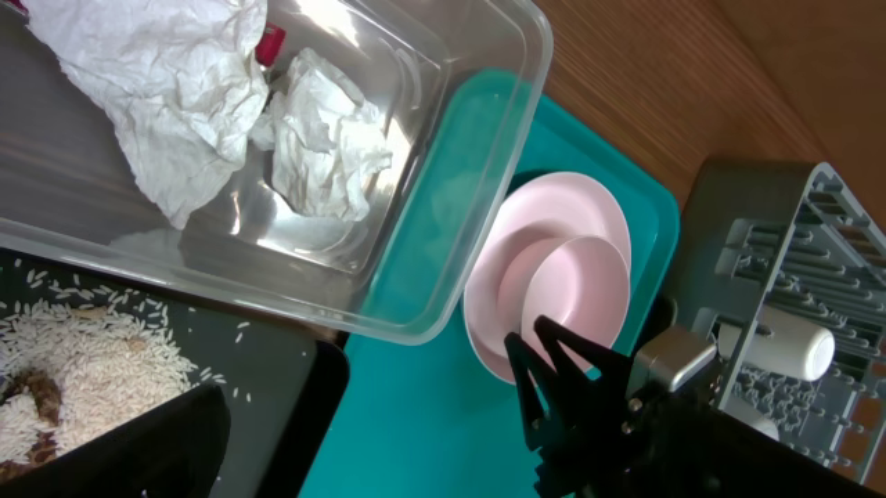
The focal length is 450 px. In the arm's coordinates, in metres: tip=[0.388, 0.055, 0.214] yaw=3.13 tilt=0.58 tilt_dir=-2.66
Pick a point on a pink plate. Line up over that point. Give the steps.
Pink plate: pixel (561, 206)
Where the gripper would land: (268, 242)
Offset right in the picture ≈ 0.244 m
Offset up in the picture ≈ 0.014 m
Picture right, in the arm's axes = (cos(yaw), sin(yaw)) = (cos(3.13), sin(3.13)) = (-1.000, 0.012)
Picture up, in the arm's axes = (-sin(yaw), cos(yaw)) = (-0.012, -1.000)
Move = offset right × picture right + offset up × picture up = 0.244 × (-1.000, 0.012) + 0.014 × (-0.012, -1.000) = (-0.244, -0.011) m
Goal = tip + move = (0.388, 0.055) + (-0.244, -0.011) = (0.144, 0.044) m
Distance to move = √((-0.244)² + (-0.011)²) = 0.244 m
Already lined up (within 0.02 m)? 0.244 ≥ 0.02, so no
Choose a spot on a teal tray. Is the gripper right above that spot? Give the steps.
Teal tray: pixel (425, 429)
Where the gripper would land: (268, 242)
Offset right in the picture ≈ 0.112 m
Offset up in the picture ≈ -0.166 m
Picture right, in the arm's axes = (cos(yaw), sin(yaw)) = (cos(3.13), sin(3.13)) = (-1.000, 0.012)
Picture up, in the arm's axes = (-sin(yaw), cos(yaw)) = (-0.012, -1.000)
Move = offset right × picture right + offset up × picture up = 0.112 × (-1.000, 0.012) + (-0.166) × (-0.012, -1.000) = (-0.110, 0.167) m
Goal = tip + move = (0.388, 0.055) + (-0.110, 0.167) = (0.278, 0.222) m
Distance to move = √((-0.110)² + 0.167²) = 0.200 m
Lined up (within 0.02 m)? 0.200 ≥ 0.02, so no
